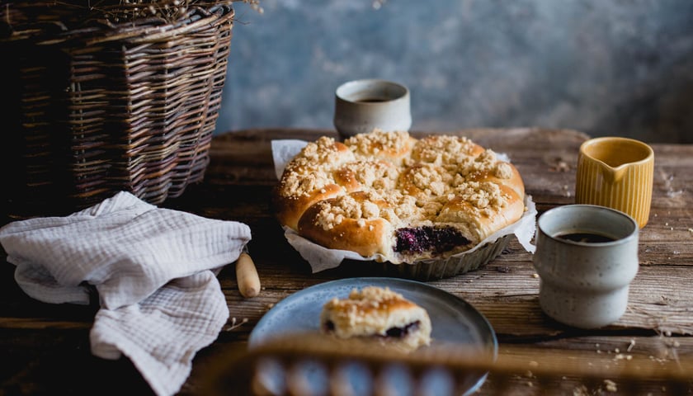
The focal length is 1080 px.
Determine whether the stoneware mug at [585, 264] is narrower than 0.037 m. no
Estimate the physical length of the glazed golden crust at [396, 192] from the picture. I need it in meters. Number only. 0.249
With the gripper opened to 0.17 m, will the yellow ceramic pitcher at [616, 176] fit between the fingers? yes
